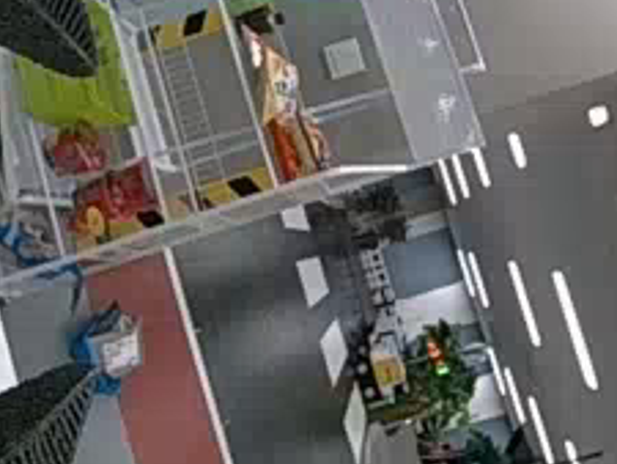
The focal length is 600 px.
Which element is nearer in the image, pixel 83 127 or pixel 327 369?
pixel 83 127

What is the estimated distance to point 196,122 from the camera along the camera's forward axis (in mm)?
2185

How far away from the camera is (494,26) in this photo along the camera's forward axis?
6.688ft

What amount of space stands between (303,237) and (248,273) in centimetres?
319.2

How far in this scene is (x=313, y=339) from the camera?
643.3 centimetres

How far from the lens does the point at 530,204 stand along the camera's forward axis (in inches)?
252.84

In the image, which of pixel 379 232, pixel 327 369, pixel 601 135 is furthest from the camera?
pixel 379 232

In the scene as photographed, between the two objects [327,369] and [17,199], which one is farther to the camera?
[327,369]

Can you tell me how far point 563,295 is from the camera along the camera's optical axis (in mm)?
6079

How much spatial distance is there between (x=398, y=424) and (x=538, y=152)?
4.688 metres

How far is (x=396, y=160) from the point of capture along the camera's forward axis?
2.190 m

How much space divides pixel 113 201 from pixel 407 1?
3.170ft

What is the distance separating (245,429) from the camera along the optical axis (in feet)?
11.605

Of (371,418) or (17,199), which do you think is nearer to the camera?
(17,199)

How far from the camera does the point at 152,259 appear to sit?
2.989 meters

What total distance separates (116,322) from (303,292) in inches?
180.33

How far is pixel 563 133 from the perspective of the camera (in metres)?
4.710

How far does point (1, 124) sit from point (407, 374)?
8.050 meters

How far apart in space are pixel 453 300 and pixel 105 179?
8.661 m

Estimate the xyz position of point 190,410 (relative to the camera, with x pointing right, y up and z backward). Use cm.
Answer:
(-57.4, -87.0, -293.7)

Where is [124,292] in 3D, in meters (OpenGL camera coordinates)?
(-0.798, -0.262, -2.622)

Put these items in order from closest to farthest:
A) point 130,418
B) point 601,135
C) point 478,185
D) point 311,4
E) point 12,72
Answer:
point 12,72 < point 311,4 < point 130,418 < point 601,135 < point 478,185

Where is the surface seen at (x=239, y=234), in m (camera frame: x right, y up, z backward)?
(-0.546, -0.019, -4.800)
